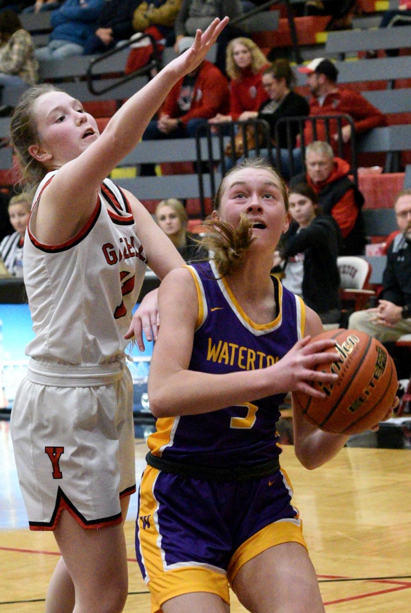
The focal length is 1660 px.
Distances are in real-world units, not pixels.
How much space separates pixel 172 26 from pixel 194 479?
16.7 meters

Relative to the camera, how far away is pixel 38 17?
23.3 m

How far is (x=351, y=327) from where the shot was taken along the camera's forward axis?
12.0 metres

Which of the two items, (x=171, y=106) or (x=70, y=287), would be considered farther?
(x=171, y=106)

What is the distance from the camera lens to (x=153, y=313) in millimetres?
4343

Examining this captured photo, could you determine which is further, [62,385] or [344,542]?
[344,542]

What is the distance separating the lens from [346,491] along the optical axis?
8.73 m

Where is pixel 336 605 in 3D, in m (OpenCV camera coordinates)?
(0.46, 1.04, 5.79)

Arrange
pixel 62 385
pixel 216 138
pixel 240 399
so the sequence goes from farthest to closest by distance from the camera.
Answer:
pixel 216 138
pixel 62 385
pixel 240 399

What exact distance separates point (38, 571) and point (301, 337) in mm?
2855

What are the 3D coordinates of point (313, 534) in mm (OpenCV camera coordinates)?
(480, 1011, 7365)

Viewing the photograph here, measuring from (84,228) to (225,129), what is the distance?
13.0 metres

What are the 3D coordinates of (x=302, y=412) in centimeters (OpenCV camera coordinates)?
(24, 26, 404)

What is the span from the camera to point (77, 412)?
425cm

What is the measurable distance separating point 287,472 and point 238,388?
6018 millimetres

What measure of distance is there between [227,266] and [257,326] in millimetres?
174

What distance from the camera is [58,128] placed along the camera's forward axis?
4.44 metres

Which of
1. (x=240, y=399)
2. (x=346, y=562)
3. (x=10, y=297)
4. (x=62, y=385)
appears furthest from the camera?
(x=10, y=297)

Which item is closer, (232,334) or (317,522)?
(232,334)

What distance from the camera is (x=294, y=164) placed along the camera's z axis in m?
15.9

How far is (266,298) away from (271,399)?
29cm

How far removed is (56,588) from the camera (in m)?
4.57

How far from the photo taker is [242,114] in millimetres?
16487
